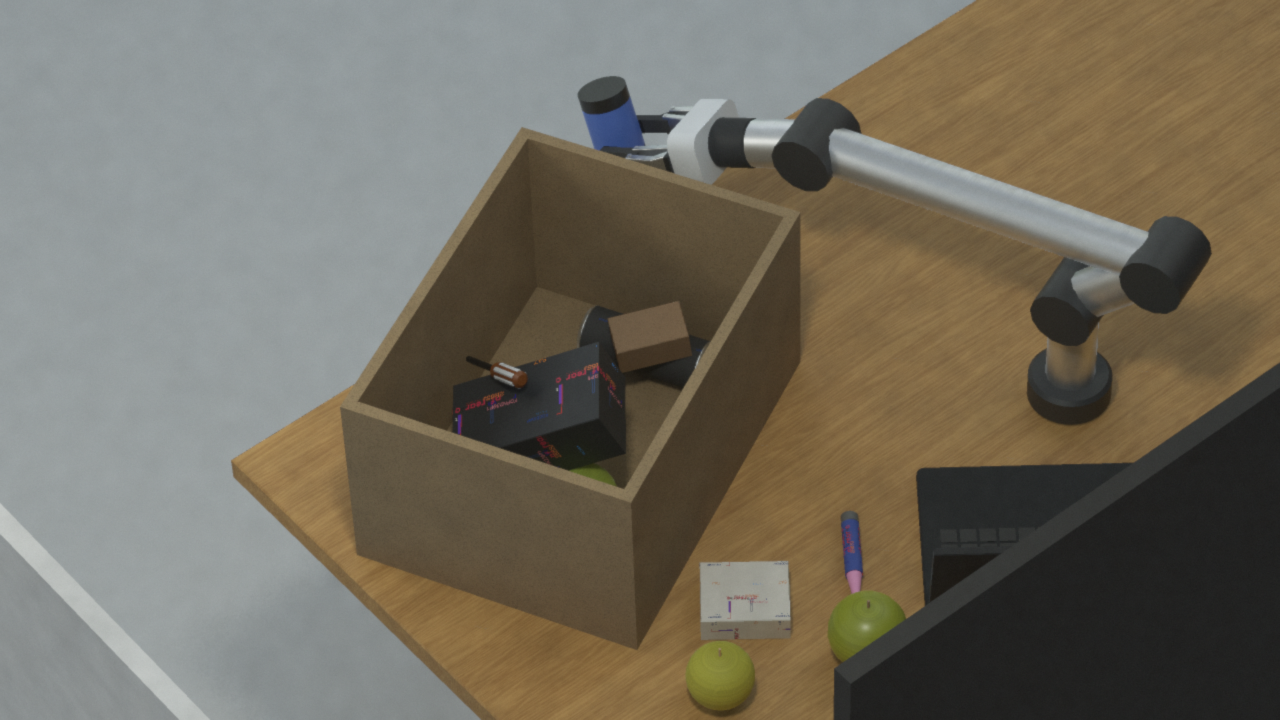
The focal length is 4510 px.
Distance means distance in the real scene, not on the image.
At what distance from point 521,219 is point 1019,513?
58.1 centimetres

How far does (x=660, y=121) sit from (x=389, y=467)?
0.55 meters

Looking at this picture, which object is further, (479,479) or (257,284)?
(257,284)

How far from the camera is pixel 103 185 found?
18.585 ft

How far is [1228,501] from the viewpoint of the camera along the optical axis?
383.1cm

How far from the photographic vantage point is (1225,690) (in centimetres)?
405.2

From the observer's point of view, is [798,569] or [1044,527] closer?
[1044,527]

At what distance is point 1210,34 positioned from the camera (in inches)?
191.05

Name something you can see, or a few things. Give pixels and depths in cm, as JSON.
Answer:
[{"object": "screwdriver", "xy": [502, 372], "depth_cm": 435.3}]

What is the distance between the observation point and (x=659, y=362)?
448.8cm

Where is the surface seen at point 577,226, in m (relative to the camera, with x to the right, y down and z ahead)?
(-0.063, -0.134, 4.531)

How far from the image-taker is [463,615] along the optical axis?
434.9cm

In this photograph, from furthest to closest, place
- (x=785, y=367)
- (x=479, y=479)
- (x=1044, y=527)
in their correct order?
(x=785, y=367), (x=479, y=479), (x=1044, y=527)

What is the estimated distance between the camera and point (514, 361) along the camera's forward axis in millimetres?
4561

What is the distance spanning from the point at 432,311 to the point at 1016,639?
2.837ft

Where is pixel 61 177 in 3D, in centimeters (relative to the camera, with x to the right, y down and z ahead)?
(-72.7, -22.9, 567.6)

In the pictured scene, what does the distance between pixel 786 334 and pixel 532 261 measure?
0.951 ft

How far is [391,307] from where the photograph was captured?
5514 mm
